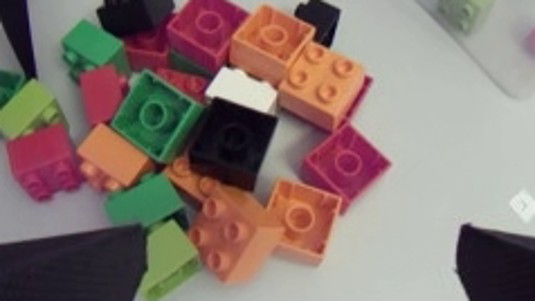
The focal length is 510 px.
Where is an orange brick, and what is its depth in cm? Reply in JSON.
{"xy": [270, 39], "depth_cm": 26.0}
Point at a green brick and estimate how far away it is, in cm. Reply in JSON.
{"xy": [156, 120], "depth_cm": 23.3}
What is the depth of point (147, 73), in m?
0.226
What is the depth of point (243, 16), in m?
0.259
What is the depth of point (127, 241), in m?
0.092
